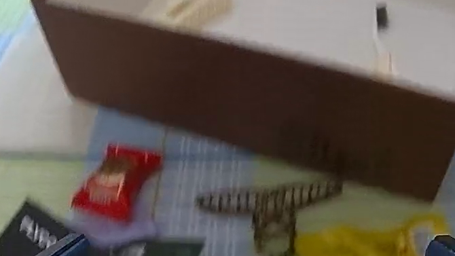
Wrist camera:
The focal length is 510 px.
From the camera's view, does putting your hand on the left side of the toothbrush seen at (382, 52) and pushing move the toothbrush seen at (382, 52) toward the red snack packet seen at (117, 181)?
no
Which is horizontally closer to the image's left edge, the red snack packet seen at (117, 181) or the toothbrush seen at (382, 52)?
the red snack packet
